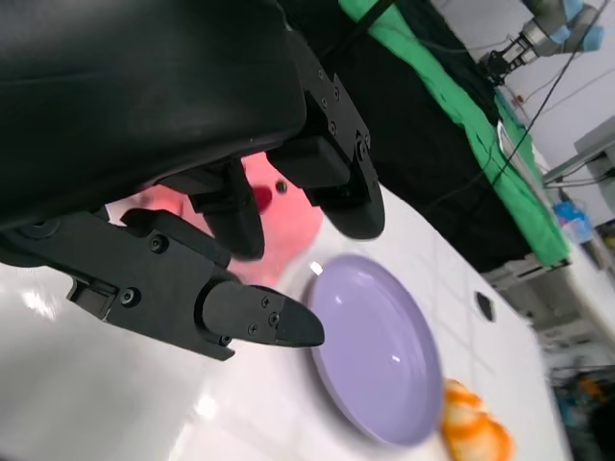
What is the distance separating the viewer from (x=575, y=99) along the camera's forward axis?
183.7 cm

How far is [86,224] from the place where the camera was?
0.078 m

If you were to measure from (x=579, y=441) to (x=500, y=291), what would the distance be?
2.089ft

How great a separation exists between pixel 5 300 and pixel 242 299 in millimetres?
179

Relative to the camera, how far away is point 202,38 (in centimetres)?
6.8

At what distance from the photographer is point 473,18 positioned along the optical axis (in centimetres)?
170.7

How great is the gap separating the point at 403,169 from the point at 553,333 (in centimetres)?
87.7

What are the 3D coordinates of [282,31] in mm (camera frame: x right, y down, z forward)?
(-7, -47, 90)

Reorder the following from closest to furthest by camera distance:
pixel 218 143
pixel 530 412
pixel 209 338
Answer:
1. pixel 218 143
2. pixel 209 338
3. pixel 530 412

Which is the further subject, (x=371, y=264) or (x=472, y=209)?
(x=472, y=209)

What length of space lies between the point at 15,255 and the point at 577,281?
1.278 metres

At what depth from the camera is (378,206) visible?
6.05 inches

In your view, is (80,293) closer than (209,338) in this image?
Yes

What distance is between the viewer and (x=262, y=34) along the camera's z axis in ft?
0.270

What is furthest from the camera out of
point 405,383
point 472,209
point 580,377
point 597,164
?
point 580,377

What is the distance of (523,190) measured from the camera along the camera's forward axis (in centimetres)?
94.2

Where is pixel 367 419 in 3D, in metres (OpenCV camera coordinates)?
(0.051, 0.175, 0.352)

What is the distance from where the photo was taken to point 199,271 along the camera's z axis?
0.346ft

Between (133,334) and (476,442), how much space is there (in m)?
0.357

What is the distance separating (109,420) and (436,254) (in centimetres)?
55.3

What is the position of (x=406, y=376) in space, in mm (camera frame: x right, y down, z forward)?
(105, 163, 424)

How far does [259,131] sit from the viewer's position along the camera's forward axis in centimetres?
7.8

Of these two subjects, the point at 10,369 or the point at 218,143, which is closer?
the point at 218,143
